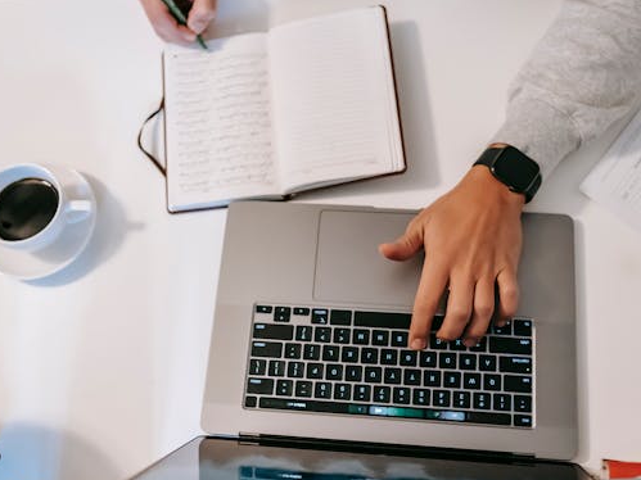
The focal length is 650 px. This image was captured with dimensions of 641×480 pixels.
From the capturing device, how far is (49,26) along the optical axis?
85 cm

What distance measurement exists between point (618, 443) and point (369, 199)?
13.9 inches

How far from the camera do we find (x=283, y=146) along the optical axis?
0.74m

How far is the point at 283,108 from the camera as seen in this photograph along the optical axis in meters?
0.75

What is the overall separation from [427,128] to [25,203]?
1.51ft

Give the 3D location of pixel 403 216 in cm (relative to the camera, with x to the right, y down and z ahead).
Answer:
(9, -3, 71)

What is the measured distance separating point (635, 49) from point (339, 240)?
370mm

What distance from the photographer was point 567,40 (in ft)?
2.32

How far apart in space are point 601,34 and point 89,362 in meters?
0.66

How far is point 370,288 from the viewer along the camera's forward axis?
0.68 metres

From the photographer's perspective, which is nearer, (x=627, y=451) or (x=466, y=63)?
(x=627, y=451)

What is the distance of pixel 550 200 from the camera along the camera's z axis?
2.32 ft

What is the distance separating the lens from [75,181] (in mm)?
758

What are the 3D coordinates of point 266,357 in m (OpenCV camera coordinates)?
(-0.06, 0.12, 0.66)

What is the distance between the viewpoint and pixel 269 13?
0.82m

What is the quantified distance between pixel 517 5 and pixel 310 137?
0.98 ft

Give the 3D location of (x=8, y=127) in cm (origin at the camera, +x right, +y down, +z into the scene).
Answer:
(-39, -14, 81)

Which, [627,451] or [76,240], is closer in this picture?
[627,451]

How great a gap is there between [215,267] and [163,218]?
0.29ft

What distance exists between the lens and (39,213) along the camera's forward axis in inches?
28.2
